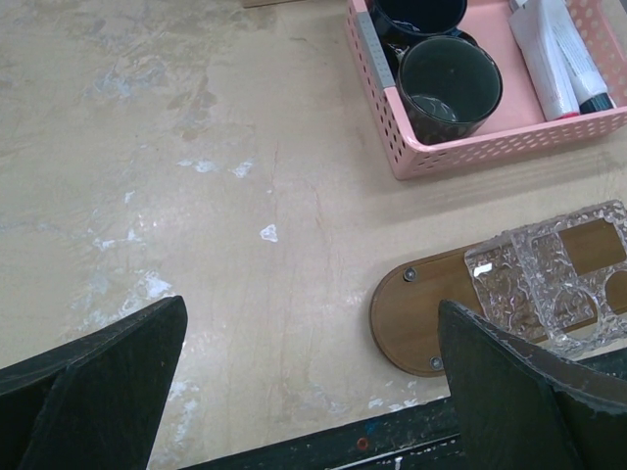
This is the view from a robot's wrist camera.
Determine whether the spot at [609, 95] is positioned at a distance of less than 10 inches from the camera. no
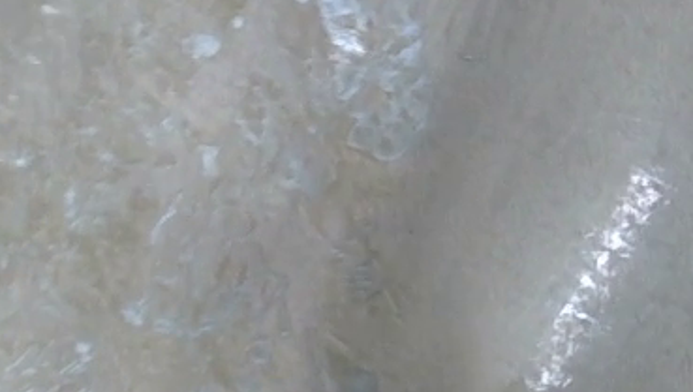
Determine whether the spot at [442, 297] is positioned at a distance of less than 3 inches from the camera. no
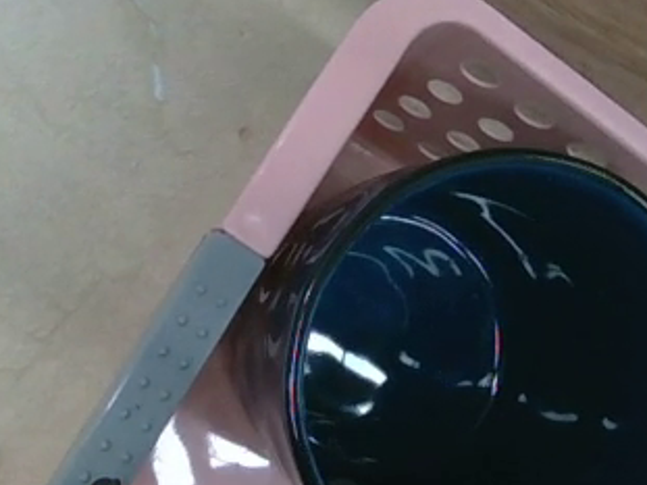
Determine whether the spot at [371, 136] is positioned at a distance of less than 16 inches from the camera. yes
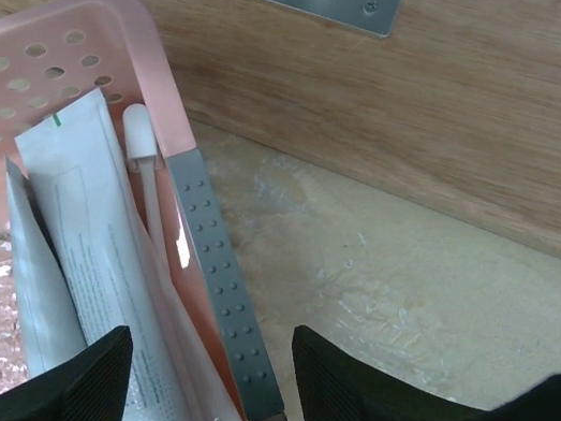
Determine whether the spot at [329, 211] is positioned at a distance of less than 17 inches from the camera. yes
